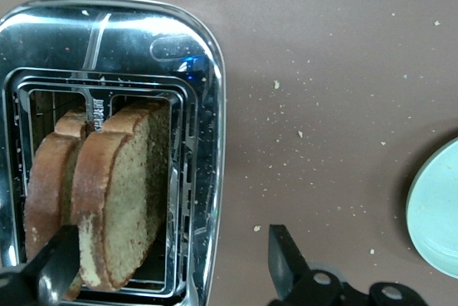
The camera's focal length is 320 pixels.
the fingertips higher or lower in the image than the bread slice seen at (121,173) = lower
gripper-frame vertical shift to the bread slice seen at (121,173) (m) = up: 0.03
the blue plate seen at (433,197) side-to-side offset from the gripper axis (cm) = right: 29
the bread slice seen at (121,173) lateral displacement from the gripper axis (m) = left: 0.03
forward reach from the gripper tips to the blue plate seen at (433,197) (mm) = 209
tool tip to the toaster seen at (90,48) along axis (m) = 0.03
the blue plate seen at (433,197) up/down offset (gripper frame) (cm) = down: 6
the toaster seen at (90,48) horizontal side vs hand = left
